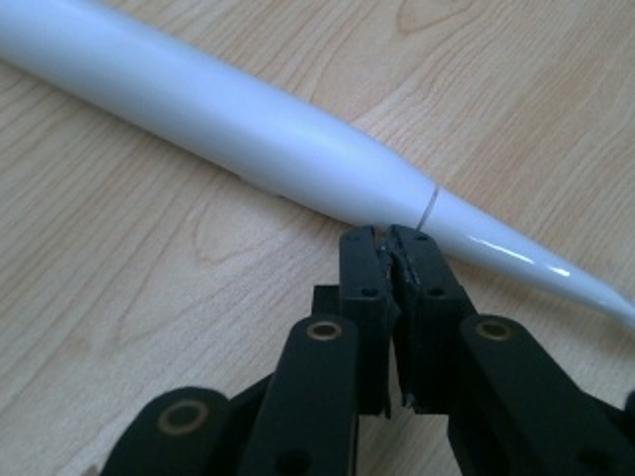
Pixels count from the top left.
- Is it the case that the desk at [560, 119] lies farther from the camera than the toothbrush at [245, 127]?
- Yes
- From the camera's point of view, is the spot at [356, 32] more than 8.5 centimeters away?
- Yes
- Which of these is closer to the viewer: the spot at [491, 149] or the spot at [147, 383]?
- The spot at [147, 383]
- What's the range from the camera to the spot at [632, 58]?
- 14.7 centimeters
- Need depth of the spot at [50, 147] from the camera.
- 12.3 centimeters
- How far does the toothbrush at [245, 127] sit from the desk at [560, 119]?
- 10.2 centimeters
- Which sits in front relative to the camera, the spot at [564, 278] or the spot at [578, 52]?
- The spot at [564, 278]
